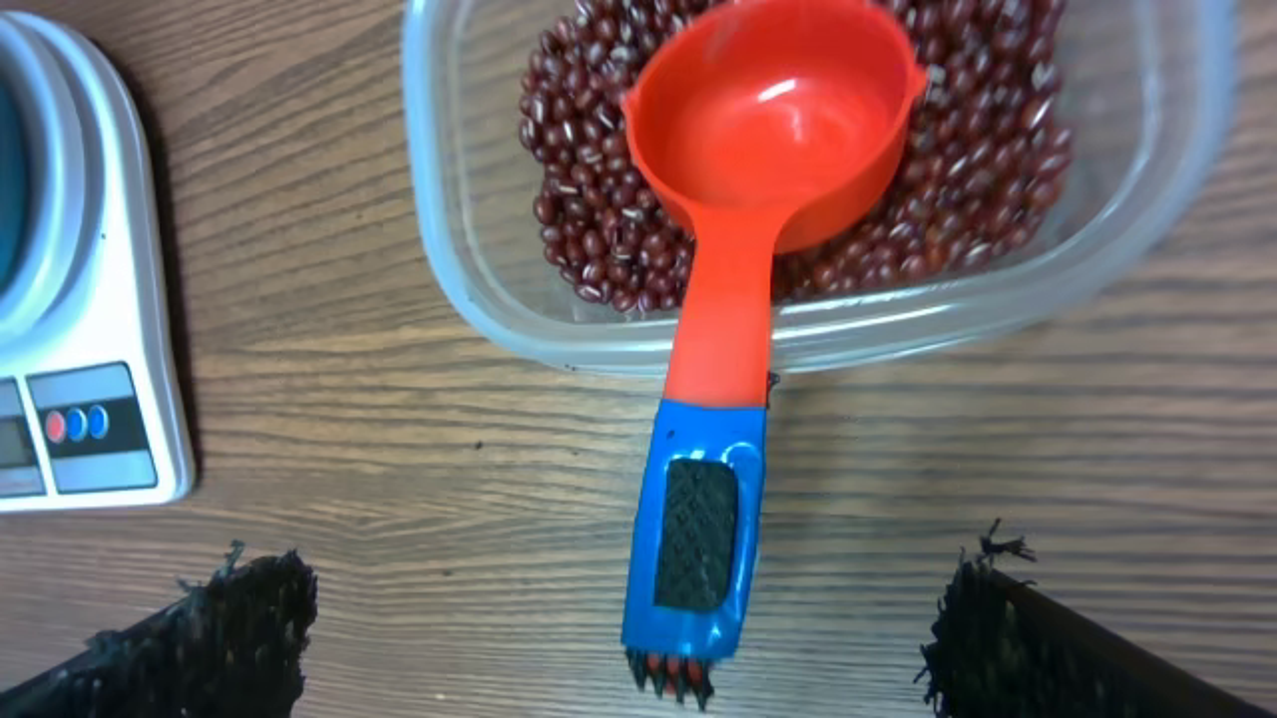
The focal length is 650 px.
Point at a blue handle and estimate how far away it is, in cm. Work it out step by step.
Pixel: (703, 435)
Edges: (682, 655), (710, 409)
Size in the image = sqrt((710 - 682)^2 + (655 - 409)^2) = 248 px
True size ≈ 4.3 cm
Depth = focal length * true size / size in the image = 650 * 4.3 / 248 = 11.3 cm
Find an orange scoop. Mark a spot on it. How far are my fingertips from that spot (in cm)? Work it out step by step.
Where the fingertips would meet: pixel (631, 594), depth ≈ 9.5 cm
Orange scoop: pixel (773, 96), depth ≈ 17.0 cm
Ahead = object depth - fingertip depth = 17.0 - 9.5 = 7.5 cm
Right of the fingertips ≈ 3.7 cm
Down from the fingertips ≈ -10.3 cm
Straight-line distance = sqrt(ahead^2 + right^2 + down^2) = sqrt(7.5^2 + 3.7^2 + (-10.3)^2) = 13.3 cm
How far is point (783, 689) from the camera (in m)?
0.20
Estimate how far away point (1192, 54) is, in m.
0.10
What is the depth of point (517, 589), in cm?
23.3
